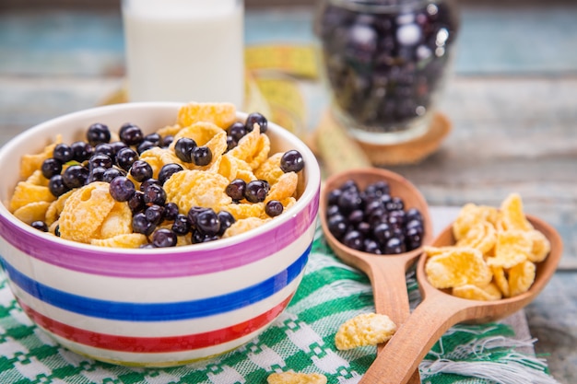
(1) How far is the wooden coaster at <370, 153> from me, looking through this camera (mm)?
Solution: 815 mm.
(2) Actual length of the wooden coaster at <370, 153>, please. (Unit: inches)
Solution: 3.7 in.
